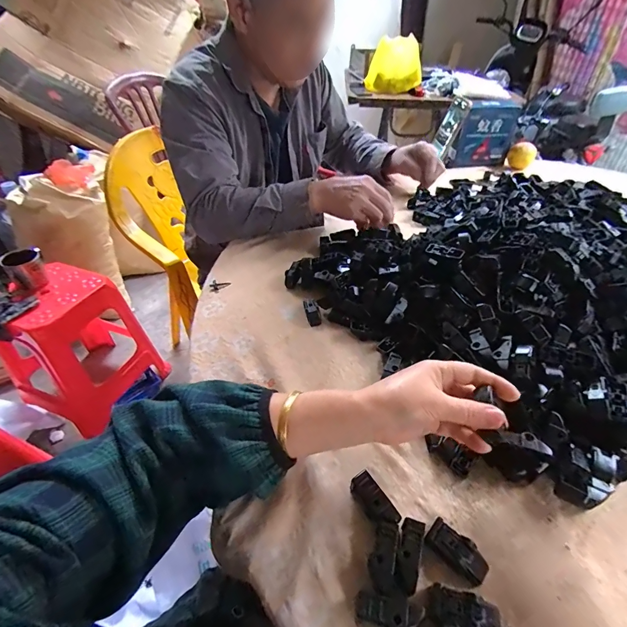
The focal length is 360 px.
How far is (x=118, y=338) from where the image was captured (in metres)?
1.66

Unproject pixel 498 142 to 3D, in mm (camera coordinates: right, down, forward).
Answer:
(486, -451, 936)

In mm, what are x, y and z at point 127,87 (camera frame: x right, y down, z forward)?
(-974, -1184, 1867)

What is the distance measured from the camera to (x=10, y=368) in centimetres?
119.9

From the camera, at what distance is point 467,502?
32.7 cm

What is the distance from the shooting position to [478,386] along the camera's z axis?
0.31 meters

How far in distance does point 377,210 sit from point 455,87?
6.305ft

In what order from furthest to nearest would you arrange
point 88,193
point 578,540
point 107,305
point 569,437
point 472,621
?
point 88,193
point 107,305
point 569,437
point 578,540
point 472,621

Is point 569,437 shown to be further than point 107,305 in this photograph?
No

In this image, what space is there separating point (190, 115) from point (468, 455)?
685mm

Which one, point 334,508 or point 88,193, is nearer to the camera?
point 334,508

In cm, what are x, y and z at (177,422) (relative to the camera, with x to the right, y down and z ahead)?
(-11.4, 9.1, 29.7)

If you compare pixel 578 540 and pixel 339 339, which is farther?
pixel 339 339

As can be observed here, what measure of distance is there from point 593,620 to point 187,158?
791mm

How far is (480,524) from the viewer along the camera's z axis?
312 mm

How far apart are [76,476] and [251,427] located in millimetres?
126

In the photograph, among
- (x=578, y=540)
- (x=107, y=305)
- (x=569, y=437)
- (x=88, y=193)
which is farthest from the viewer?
(x=88, y=193)

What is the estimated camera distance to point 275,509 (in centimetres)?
31.9

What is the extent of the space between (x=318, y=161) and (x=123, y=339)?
1.26 metres

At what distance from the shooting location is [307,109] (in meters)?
0.88

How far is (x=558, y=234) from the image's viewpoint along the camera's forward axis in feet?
1.46

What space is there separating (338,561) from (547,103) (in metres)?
2.56

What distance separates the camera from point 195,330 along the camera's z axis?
1.616 ft
